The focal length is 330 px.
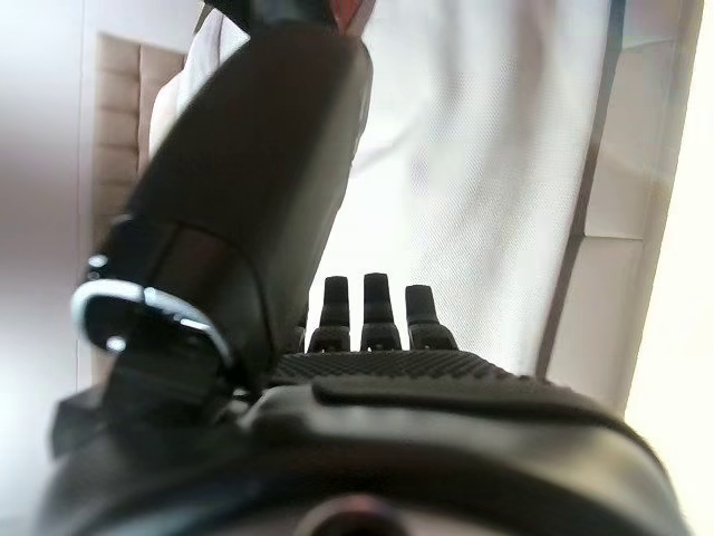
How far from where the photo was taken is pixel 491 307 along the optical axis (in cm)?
42.2

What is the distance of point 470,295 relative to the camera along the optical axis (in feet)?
1.382

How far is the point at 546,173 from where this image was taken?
396 mm

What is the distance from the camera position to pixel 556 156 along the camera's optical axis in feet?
1.289

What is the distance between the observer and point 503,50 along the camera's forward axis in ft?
1.232

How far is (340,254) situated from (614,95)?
14.38 inches

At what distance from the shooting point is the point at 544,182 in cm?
39.8

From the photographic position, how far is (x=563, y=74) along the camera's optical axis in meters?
0.381

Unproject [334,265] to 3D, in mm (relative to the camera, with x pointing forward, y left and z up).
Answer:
(498, -5, 0)

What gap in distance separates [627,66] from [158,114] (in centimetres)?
193.6

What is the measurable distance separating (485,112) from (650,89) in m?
0.186

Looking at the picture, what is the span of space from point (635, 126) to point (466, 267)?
0.240 metres

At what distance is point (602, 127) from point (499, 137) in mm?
119

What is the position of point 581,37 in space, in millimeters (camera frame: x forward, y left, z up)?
(376, -274, 249)

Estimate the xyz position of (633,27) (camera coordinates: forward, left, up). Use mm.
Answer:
(381, -337, 266)

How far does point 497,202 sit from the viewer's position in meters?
0.402

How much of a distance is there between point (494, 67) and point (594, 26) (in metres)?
0.119

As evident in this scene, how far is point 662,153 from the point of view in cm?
38.6
